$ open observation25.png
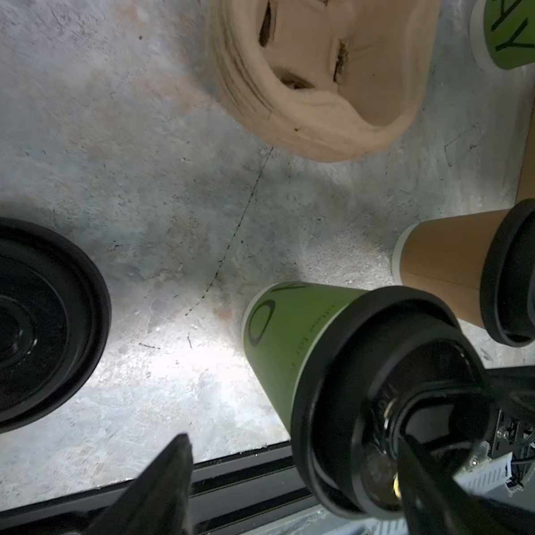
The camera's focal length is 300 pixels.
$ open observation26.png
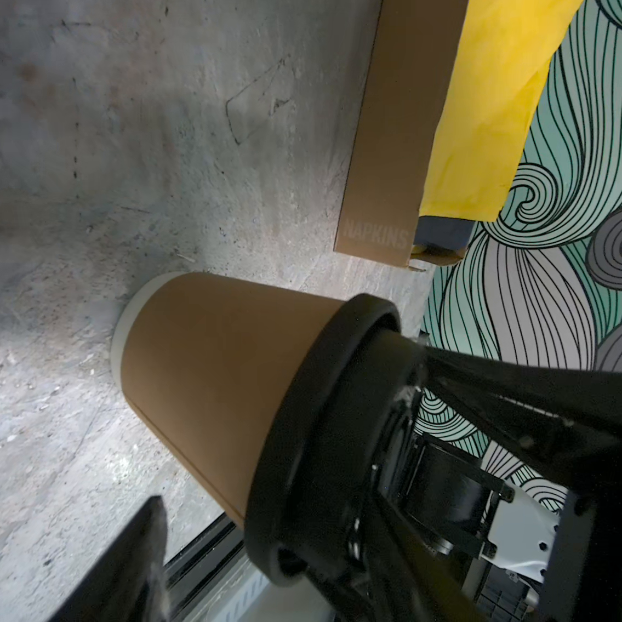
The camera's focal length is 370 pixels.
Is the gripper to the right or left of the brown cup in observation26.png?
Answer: right
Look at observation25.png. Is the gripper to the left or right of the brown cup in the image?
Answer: left
